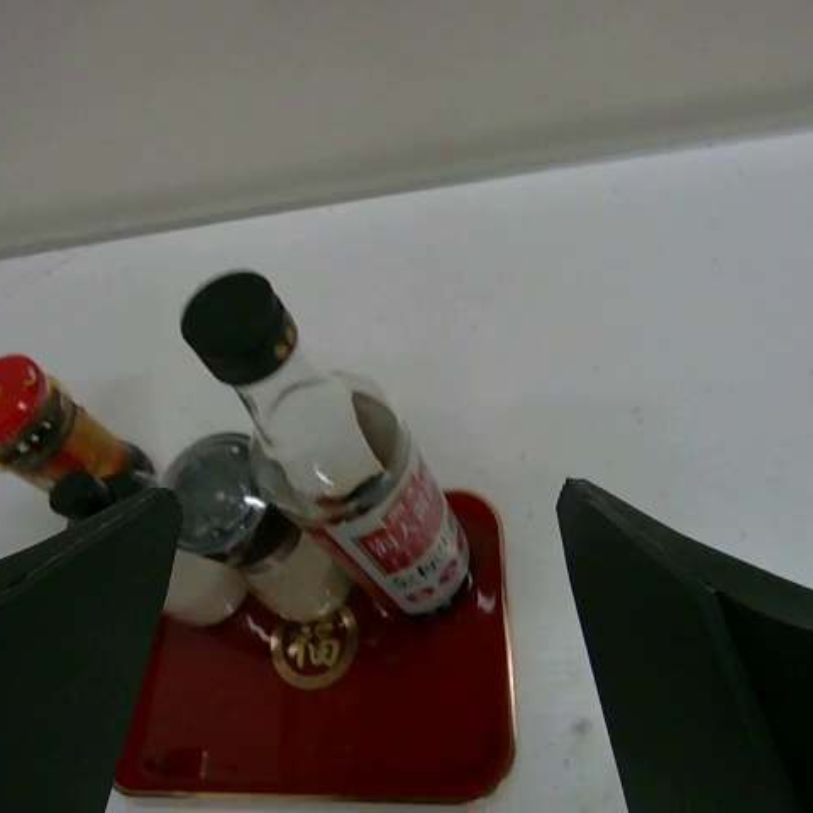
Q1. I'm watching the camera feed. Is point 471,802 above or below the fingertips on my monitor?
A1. Point 471,802 appears below the fingertips in the image.

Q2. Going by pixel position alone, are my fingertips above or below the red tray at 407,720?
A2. The fingertips appear above the red tray at 407,720 in the image.

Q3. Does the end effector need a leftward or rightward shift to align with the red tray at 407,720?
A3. From the hand's current position, the red tray is to the right.

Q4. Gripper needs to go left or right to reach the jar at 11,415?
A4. To bring the tool in line with the jar at 11,415, nudge it left.

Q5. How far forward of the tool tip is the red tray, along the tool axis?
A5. The remaining forward travel before the fingers are even with the red tray is 2 centimeters.

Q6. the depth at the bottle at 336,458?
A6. The estimated depth of the bottle at 336,458 from the camera is 25 centimeters.

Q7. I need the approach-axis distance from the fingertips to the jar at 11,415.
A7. The forward distance from the fingertips along the approach axis to the jar at 11,415 is 16 centimeters.

